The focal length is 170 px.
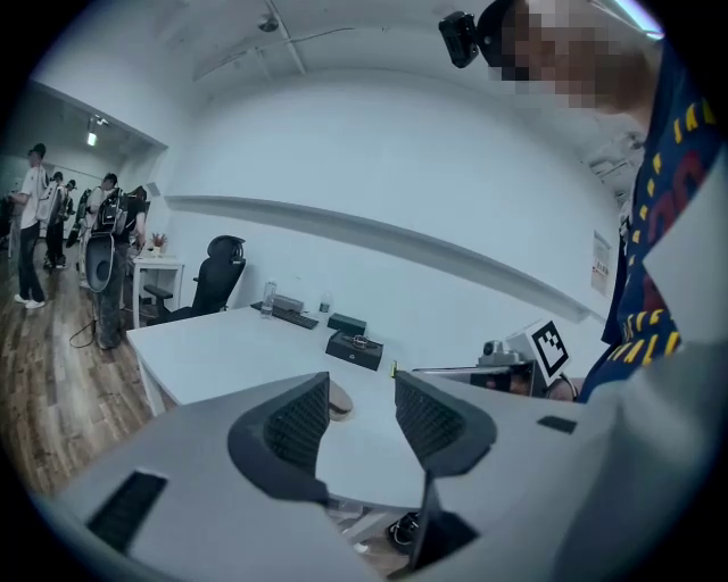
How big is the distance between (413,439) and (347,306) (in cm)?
112.6

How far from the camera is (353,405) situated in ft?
1.341

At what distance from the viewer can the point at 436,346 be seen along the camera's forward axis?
3.712 feet

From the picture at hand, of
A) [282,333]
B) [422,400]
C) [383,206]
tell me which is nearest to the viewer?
[422,400]

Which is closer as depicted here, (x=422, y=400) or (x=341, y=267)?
(x=422, y=400)

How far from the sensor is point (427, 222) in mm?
976

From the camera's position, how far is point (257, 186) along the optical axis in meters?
1.095

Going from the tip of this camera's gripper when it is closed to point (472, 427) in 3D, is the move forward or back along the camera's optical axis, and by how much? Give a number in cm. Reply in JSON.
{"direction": "back", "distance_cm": 6.7}

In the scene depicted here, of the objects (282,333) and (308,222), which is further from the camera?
(308,222)

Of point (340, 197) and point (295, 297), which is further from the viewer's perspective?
point (295, 297)

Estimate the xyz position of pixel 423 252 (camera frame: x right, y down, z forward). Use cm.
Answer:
(40.8, -24.8, 112.1)

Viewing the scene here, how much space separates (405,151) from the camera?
974 millimetres

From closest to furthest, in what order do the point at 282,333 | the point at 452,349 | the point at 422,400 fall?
the point at 422,400 → the point at 282,333 → the point at 452,349

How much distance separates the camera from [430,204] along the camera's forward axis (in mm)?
971

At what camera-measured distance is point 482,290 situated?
107.8 centimetres

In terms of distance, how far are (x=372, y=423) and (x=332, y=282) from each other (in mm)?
937

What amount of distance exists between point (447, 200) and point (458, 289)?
0.596 m

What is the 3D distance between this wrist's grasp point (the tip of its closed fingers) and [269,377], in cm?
50.1

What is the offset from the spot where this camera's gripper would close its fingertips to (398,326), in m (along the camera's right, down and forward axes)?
(0.234, 0.207, 1.049)

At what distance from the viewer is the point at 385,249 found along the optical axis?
114.9 centimetres

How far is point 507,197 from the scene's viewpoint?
2.985 ft

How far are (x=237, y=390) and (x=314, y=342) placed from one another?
45.7cm

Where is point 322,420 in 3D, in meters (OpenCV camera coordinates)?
(-0.028, 0.089, 0.099)

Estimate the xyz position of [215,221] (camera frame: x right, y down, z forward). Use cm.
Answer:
(-144.8, -66.9, 130.7)

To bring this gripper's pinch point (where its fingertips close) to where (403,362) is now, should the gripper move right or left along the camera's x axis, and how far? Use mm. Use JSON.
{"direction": "right", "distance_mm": 200}

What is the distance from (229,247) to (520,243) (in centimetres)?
193.6

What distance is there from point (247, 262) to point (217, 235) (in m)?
0.500
